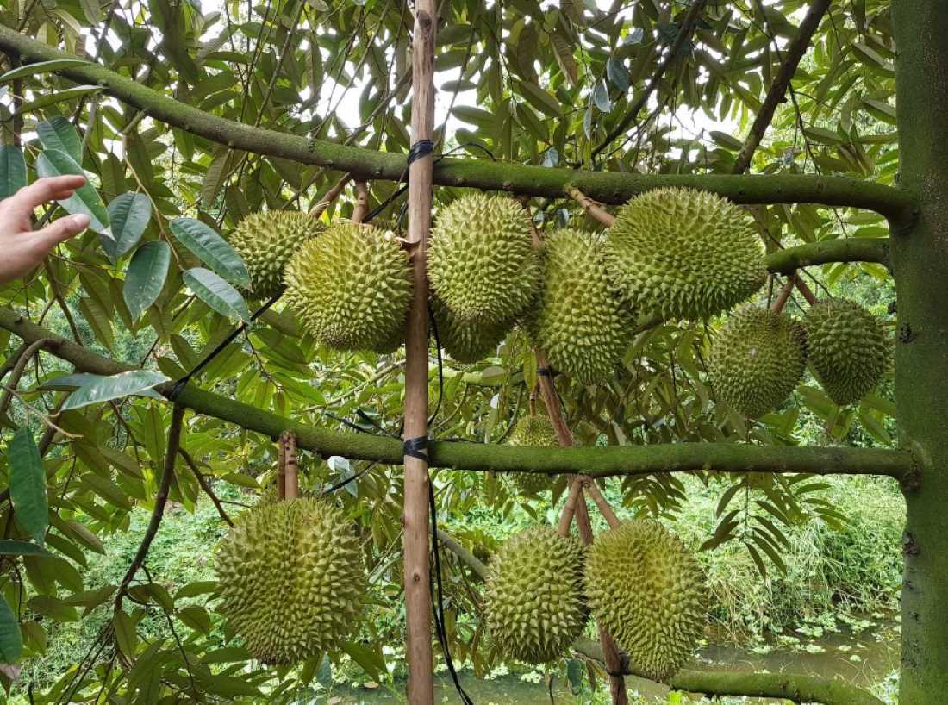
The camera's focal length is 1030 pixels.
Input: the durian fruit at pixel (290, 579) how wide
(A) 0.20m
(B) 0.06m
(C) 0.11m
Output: (A) 0.20m
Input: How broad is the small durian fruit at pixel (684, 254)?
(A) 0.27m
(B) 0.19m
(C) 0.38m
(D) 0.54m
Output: (B) 0.19m
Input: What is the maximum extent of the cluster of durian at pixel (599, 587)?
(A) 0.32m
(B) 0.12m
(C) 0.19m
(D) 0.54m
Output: (A) 0.32m
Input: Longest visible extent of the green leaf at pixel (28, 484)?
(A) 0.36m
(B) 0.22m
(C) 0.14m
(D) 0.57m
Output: (C) 0.14m
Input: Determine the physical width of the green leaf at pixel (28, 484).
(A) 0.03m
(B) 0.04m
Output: (B) 0.04m
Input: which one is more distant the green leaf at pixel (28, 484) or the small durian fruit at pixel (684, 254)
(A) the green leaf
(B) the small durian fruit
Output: (B) the small durian fruit
